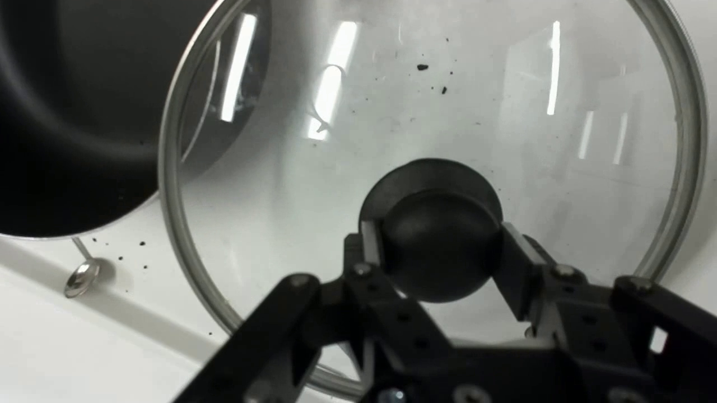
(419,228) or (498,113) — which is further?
(498,113)

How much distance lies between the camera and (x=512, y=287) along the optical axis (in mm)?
145

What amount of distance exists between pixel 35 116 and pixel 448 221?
1.075 ft

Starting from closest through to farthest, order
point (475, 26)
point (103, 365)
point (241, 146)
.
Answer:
1. point (475, 26)
2. point (241, 146)
3. point (103, 365)

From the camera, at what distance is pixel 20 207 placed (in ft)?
0.854

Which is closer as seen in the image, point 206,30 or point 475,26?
point 206,30

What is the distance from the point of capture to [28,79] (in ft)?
1.009

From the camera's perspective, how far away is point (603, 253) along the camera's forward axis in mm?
292

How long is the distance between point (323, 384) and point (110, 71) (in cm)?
26.5

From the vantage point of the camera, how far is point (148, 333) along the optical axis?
36.9cm

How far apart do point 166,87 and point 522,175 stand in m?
0.261

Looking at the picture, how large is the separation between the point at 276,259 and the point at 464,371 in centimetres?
26.7

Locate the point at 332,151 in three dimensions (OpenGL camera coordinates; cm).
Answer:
(-1.8, 3.7, -29.6)

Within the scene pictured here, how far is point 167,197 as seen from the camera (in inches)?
8.30

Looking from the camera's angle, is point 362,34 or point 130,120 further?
point 130,120

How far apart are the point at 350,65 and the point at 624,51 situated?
0.558 ft

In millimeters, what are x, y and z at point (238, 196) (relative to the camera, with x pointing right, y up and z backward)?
(-92, 5, -318)

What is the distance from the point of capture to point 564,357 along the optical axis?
9.0 cm

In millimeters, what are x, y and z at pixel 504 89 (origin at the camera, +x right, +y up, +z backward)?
(95, 74, -267)

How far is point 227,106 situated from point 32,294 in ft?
0.878

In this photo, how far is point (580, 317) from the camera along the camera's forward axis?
9.8cm

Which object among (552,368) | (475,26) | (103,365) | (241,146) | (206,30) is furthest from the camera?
(103,365)

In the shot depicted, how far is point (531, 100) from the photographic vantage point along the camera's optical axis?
0.877 ft
